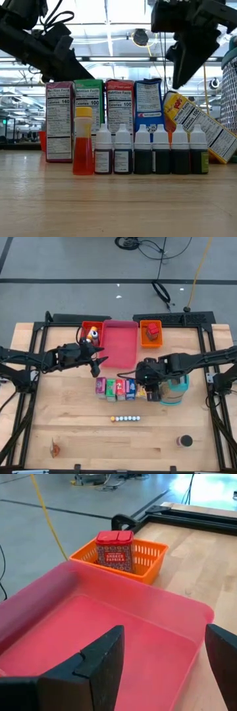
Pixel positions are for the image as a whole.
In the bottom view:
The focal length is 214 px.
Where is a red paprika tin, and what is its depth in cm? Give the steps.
Pixel: (114, 549)
Opposite edges: (97, 551), (132, 551)
Size in pixels = 132 - 97 = 35 px
Physical size ≈ 6.2 cm
Distance = focal length × physical size / size in pixels = 214 × 6.2 / 35 = 37.9 cm
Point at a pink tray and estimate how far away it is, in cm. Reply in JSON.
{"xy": [83, 619], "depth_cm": 34.2}
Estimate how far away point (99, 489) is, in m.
3.75
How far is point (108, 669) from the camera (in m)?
0.07
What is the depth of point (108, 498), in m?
3.33
